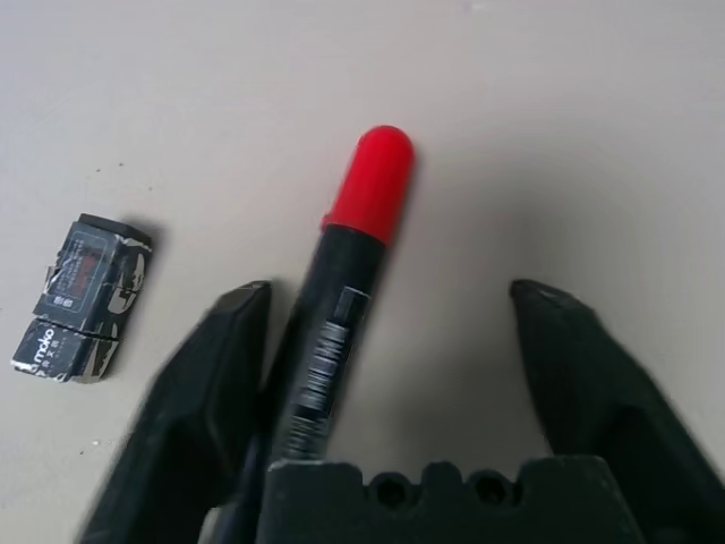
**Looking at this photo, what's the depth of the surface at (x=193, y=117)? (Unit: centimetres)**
Roughly 14.6 centimetres.

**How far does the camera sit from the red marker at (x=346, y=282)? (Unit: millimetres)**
Roughly 115 millimetres.

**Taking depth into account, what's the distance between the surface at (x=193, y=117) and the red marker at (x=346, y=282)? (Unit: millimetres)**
Roughly 81 millimetres.

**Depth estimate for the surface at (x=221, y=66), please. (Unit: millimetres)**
Roughly 150 millimetres.

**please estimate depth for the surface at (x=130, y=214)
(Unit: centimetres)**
Roughly 14.0 centimetres.

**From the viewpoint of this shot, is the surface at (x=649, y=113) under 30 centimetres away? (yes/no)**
Yes.

